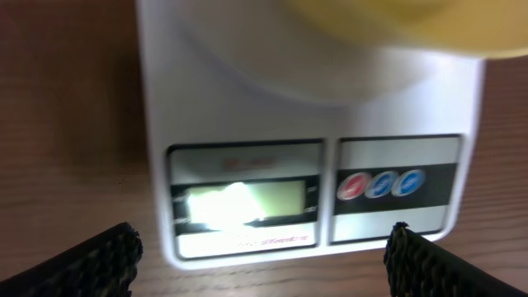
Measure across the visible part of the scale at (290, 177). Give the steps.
True size ≈ 15.2 cm
Opposite edges: (148, 134), (475, 134)
Size in the image = 475 − 148 = 327 px
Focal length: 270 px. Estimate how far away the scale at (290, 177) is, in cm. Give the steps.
Distance = focal length × true size / size in the image = 270 × 15.2 / 327 = 12.6 cm
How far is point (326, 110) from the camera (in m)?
0.114
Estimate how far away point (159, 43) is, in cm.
9.9
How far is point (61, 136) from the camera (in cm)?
11.8
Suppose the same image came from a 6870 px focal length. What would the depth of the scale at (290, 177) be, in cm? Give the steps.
Distance = focal length × true size / size in the image = 6870 × 15.2 / 327 = 319.3 cm
